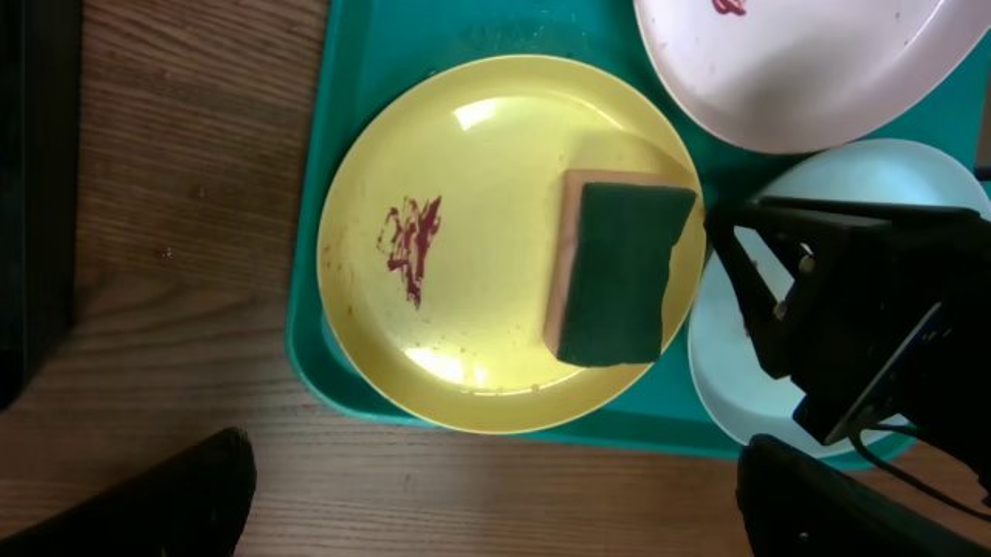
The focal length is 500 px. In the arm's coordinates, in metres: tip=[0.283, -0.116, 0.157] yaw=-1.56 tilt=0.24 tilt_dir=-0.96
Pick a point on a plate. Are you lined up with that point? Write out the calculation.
Plate: at (438, 223)
Spot straight below the gripper: (430, 243)
Offset right in the picture: about 0.005 m
Offset up in the picture: about 0.010 m
Picture right, in the arm's axes = (cos(yaw), sin(yaw)) = (cos(-1.56), sin(-1.56)) = (0.011, -1.000)
Picture up, in the arm's axes = (-sin(yaw), cos(yaw)) = (1.000, 0.011)
Move = offset right * picture right + offset up * picture up = 0.005 * (0.011, -1.000) + 0.010 * (1.000, 0.011) = (0.010, -0.005) m
New position = tip + move = (0.283, -0.116) + (0.010, -0.005) = (0.293, -0.121) m
Distance to move = sqrt(0.010^2 + (-0.005)^2) = 0.011 m
Lined up (within 0.02 m)? 0.011 < 0.02, so yes
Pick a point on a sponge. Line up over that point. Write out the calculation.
Sponge: at (624, 211)
Spot straight below the gripper: (430, 243)
Offset right in the picture: about 0.084 m
Offset up in the picture: about 0.020 m
Picture right, in the arm's axes = (cos(yaw), sin(yaw)) = (cos(-1.56), sin(-1.56)) = (0.011, -1.000)
Picture up, in the arm's axes = (-sin(yaw), cos(yaw)) = (1.000, 0.011)
Move = offset right * picture right + offset up * picture up = 0.084 * (0.011, -1.000) + 0.020 * (1.000, 0.011) = (0.021, -0.084) m
New position = tip + move = (0.283, -0.116) + (0.021, -0.084) = (0.304, -0.200) m
Distance to move = sqrt(0.021^2 + (-0.084)^2) = 0.087 m
Lined up before moving (within 0.02 m)? 0.087 >= 0.02, so no
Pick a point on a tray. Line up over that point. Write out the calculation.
Tray: at (397, 39)
Spot straight below the gripper: (430, 243)
Offset right in the picture: about -0.012 m
Offset up in the picture: about 0.091 m
Picture right, in the arm's axes = (cos(yaw), sin(yaw)) = (cos(-1.56), sin(-1.56)) = (0.011, -1.000)
Picture up, in the arm's axes = (-sin(yaw), cos(yaw)) = (1.000, 0.011)
Move = offset right * picture right + offset up * picture up = -0.012 * (0.011, -1.000) + 0.091 * (1.000, 0.011) = (0.091, 0.013) m
New position = tip + move = (0.283, -0.116) + (0.091, 0.013) = (0.374, -0.103) m
Distance to move = sqrt(0.091^2 + 0.013^2) = 0.092 m
Lined up before moving (within 0.02 m)? 0.092 >= 0.02, so no
